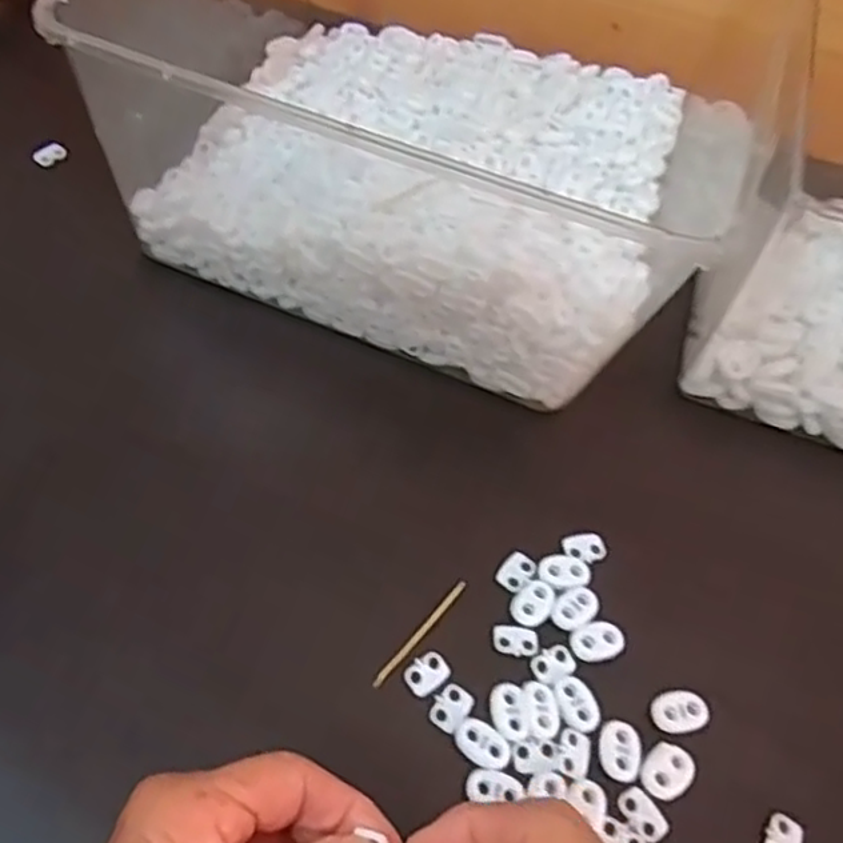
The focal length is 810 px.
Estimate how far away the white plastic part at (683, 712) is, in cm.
33.5
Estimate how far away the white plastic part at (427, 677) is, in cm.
34.0
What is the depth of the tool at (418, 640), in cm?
35.0
